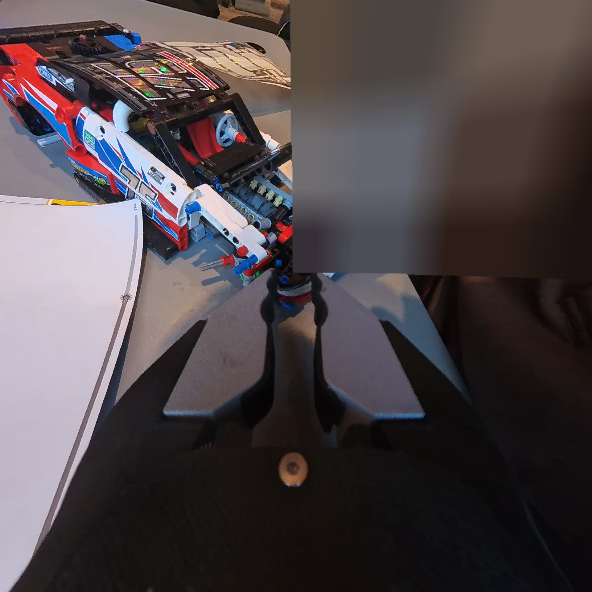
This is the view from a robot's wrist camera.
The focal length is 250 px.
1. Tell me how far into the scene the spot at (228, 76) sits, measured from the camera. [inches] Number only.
9.9
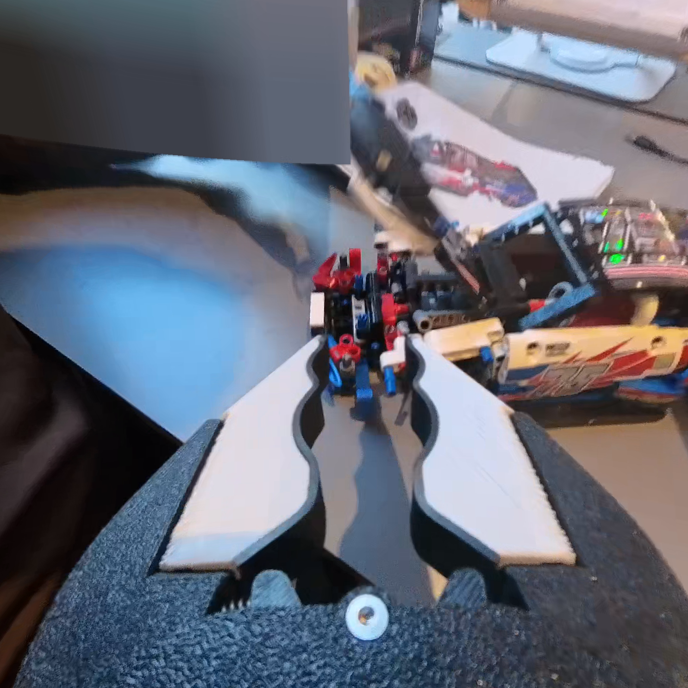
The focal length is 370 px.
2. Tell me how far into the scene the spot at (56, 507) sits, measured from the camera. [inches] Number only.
7.0
